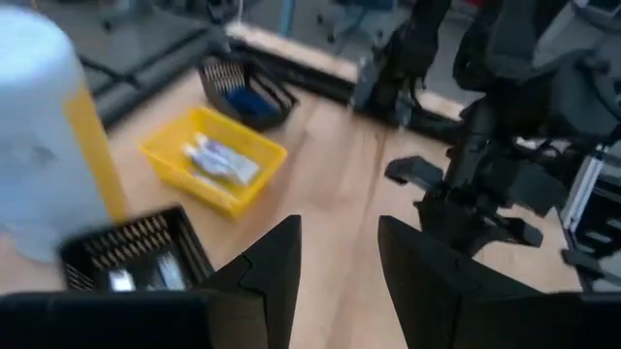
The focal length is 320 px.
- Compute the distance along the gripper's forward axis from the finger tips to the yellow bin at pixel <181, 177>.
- 254 mm.
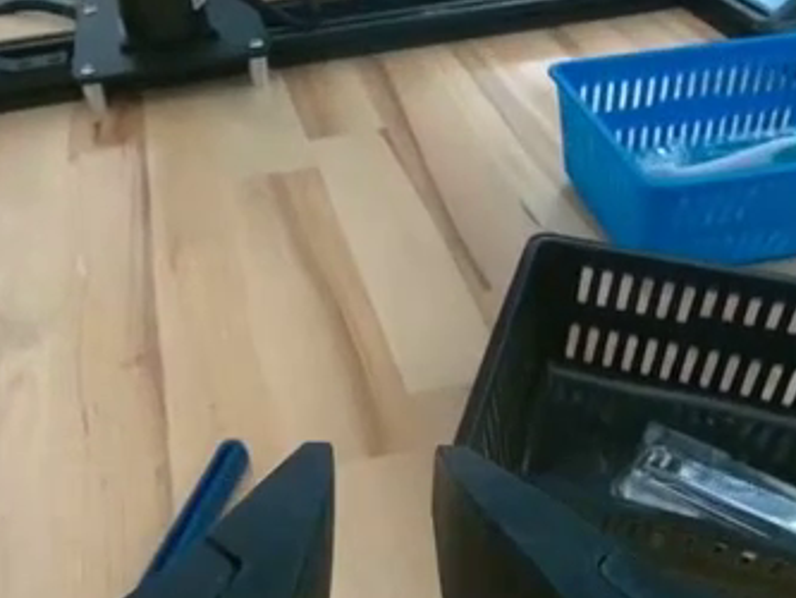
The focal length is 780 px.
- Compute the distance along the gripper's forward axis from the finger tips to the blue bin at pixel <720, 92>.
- 327 mm.
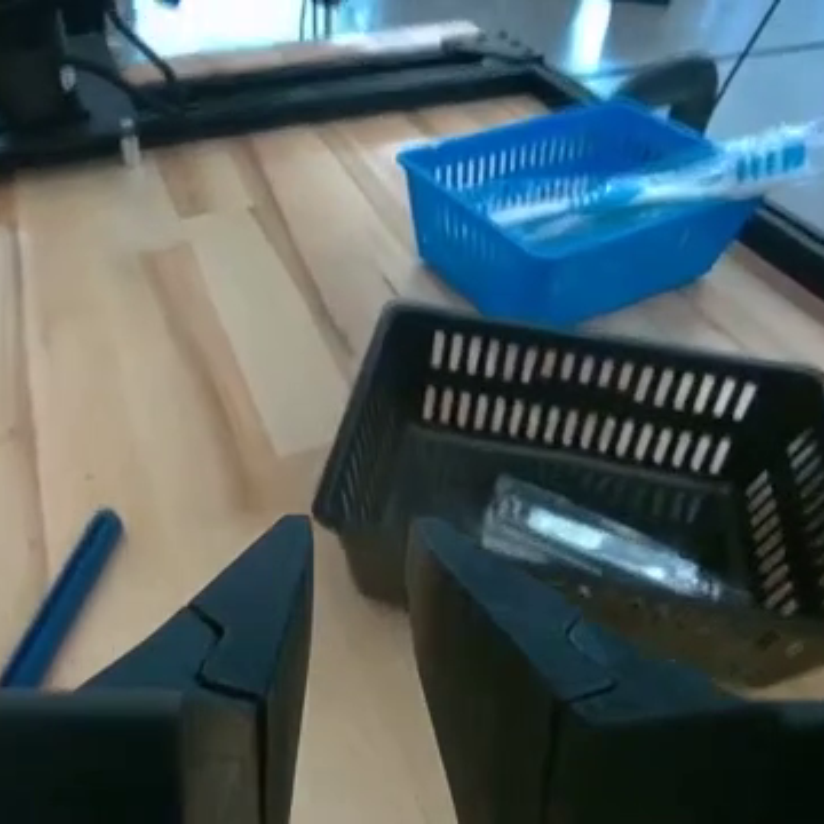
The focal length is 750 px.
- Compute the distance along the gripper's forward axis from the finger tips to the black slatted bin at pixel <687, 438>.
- 162 mm.
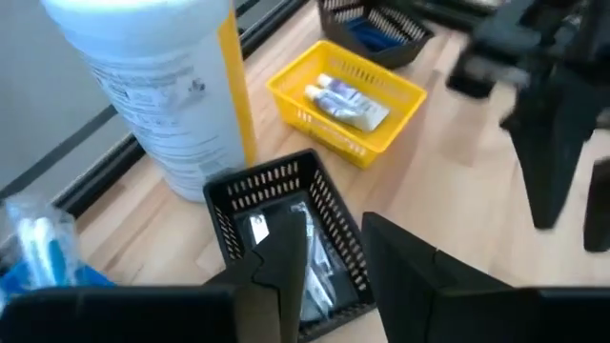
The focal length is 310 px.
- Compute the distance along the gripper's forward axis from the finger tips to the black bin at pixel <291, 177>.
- 200 mm.
